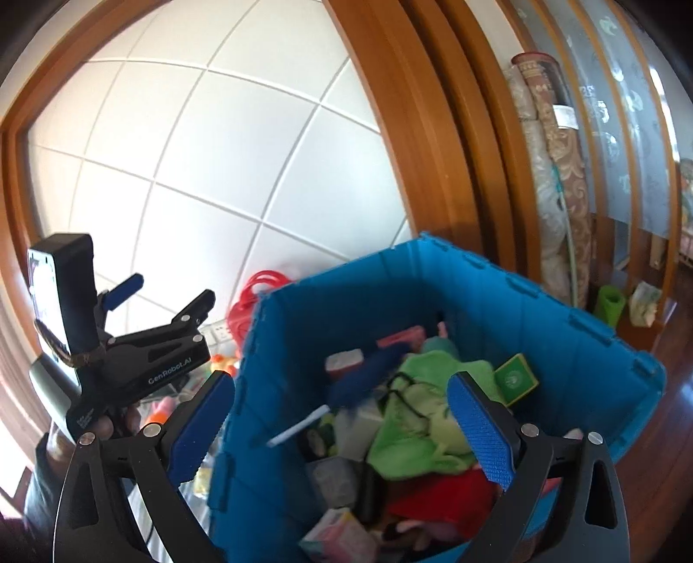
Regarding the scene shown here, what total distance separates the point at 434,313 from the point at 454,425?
39.0 cm

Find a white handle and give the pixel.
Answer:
[299,426]

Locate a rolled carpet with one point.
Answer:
[572,172]

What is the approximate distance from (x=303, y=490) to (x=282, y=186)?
76.7 cm

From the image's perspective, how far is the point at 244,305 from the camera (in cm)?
74.9

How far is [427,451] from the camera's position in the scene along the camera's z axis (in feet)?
0.831

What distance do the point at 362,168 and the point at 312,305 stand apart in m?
0.466

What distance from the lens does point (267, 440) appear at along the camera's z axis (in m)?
0.283

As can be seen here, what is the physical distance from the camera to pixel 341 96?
0.661 m

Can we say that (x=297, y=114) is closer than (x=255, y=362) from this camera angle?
No

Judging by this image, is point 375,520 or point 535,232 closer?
point 375,520

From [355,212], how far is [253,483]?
0.769 m

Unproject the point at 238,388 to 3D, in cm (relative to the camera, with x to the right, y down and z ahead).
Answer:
(-12.4, 11.0, 28.8)

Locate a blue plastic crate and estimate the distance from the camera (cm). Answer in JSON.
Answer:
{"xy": [498, 312], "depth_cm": 34.5}

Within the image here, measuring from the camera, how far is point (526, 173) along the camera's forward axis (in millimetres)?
668

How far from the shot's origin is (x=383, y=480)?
285 millimetres

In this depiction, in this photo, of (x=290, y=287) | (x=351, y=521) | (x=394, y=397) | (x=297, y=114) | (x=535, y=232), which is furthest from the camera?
(x=535, y=232)

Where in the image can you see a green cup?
(611, 303)

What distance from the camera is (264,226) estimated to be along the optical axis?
79.2 cm

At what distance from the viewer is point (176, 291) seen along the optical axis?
82.2 centimetres

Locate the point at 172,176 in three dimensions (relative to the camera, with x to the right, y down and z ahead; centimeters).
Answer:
(-54.9, -38.8, 67.3)

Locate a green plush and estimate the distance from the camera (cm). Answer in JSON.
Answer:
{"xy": [425, 416], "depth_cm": 30.0}
